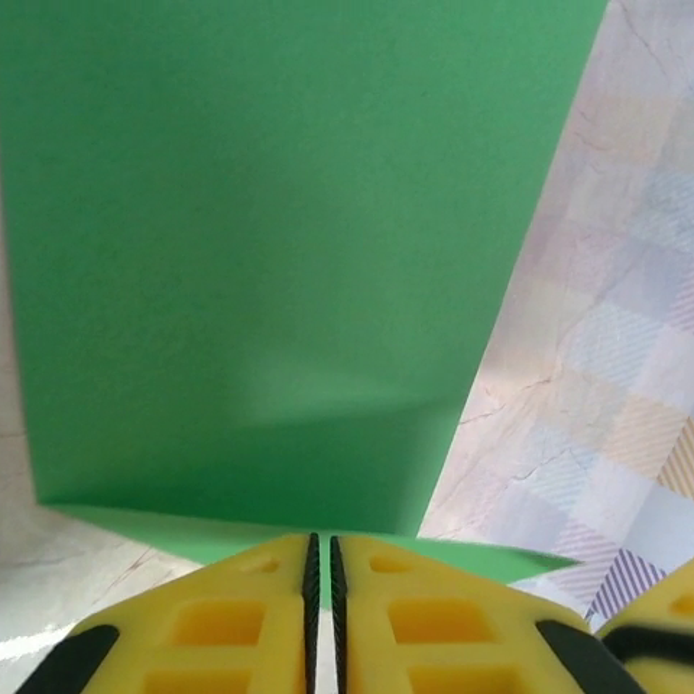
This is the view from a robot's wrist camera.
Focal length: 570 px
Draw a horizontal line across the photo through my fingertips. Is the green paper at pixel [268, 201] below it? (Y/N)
N.
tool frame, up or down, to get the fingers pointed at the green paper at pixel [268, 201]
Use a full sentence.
In the tool frame, pointing straight at the green paper at pixel [268, 201] requires the gripper to move up.
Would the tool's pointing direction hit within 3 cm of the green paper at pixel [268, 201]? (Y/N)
N
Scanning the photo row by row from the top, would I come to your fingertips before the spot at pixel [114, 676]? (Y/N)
Y.
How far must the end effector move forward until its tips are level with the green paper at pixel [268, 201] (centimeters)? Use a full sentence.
For the fingertips to be even with the green paper at pixel [268, 201], the arm must advance 2.2 cm.
